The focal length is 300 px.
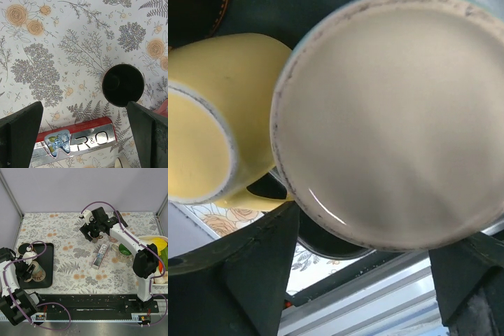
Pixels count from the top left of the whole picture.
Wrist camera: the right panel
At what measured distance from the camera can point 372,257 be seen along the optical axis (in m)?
0.287

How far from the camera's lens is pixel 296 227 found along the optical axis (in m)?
0.146

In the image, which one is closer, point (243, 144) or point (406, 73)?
point (406, 73)

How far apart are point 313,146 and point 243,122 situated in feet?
0.163

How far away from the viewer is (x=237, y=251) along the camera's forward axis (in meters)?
0.086

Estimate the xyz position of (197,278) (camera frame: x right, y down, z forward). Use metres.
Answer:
(-0.028, 0.022, 0.063)

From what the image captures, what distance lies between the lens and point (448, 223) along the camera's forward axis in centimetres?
9.0

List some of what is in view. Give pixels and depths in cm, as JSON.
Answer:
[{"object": "yellow mug", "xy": [185, 119], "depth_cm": 12.3}]

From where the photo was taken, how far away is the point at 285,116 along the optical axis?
0.091 meters

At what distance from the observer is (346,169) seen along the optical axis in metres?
0.093

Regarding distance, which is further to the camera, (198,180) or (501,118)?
(198,180)

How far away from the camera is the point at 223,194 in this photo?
0.139m

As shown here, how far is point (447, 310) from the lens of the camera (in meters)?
0.104

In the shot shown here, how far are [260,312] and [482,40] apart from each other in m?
0.104

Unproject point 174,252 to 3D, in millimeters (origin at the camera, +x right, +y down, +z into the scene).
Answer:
(-162, 86, 318)

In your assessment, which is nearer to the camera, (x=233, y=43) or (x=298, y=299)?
(x=233, y=43)

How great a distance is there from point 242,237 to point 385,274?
0.728 feet

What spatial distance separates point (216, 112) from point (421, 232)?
8.9 cm
